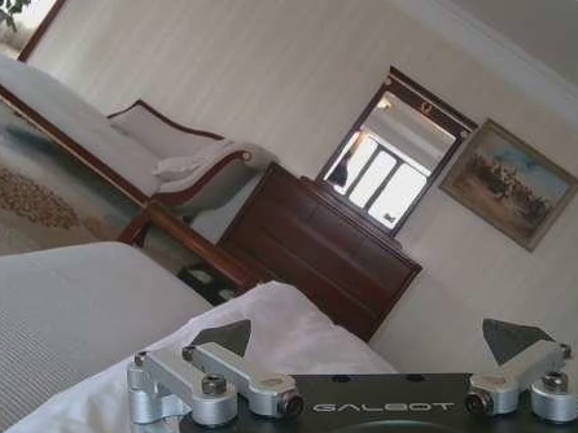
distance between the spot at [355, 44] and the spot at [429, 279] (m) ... 1.8
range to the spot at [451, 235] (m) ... 3.5
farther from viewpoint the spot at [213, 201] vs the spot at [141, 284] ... spot at [213, 201]
